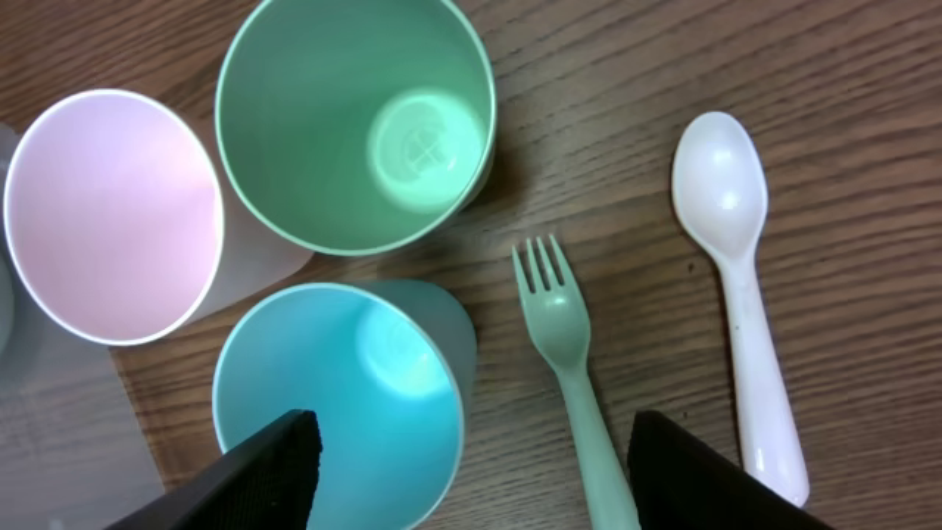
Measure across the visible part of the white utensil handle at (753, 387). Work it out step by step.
Real size: about 1.7 cm
Endpoints: (736, 392), (782, 381)
Apparent size = sqrt((782 - 736)^2 + (392 - 381)^2) = 47 px
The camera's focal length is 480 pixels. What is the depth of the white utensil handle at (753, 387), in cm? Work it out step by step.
Depth = focal length * real size / apparent size = 480 * 1.7 / 47 = 17.4 cm
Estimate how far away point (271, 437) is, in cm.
7.8
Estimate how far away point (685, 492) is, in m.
0.071
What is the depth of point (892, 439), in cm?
18.6
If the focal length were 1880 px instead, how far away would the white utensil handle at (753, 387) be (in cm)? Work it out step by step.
Depth = focal length * real size / apparent size = 1880 * 1.7 / 47 = 68.0 cm
